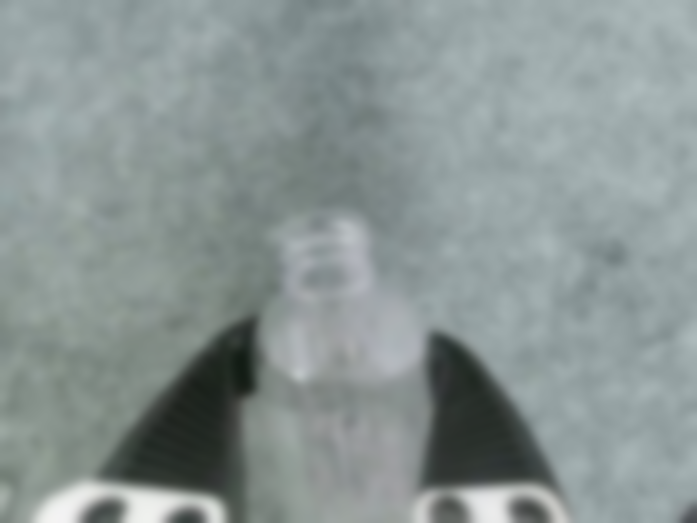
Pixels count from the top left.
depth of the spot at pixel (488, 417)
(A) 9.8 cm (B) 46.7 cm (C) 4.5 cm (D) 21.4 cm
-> (A) 9.8 cm
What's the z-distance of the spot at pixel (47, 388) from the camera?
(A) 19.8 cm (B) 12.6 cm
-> (A) 19.8 cm
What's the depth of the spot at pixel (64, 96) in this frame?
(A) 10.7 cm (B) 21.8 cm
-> (B) 21.8 cm
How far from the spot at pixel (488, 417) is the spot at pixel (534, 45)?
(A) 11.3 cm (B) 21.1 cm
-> (B) 21.1 cm
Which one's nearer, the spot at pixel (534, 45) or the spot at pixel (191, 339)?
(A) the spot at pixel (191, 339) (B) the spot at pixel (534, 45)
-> (A) the spot at pixel (191, 339)
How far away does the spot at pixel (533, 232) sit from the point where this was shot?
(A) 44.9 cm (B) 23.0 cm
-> (B) 23.0 cm
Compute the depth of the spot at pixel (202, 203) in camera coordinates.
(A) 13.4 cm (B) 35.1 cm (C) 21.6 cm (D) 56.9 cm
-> (C) 21.6 cm
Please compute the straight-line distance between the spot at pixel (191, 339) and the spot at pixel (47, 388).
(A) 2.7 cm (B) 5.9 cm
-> (B) 5.9 cm
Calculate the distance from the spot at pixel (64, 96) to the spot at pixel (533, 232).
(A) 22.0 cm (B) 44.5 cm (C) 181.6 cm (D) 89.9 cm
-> (A) 22.0 cm
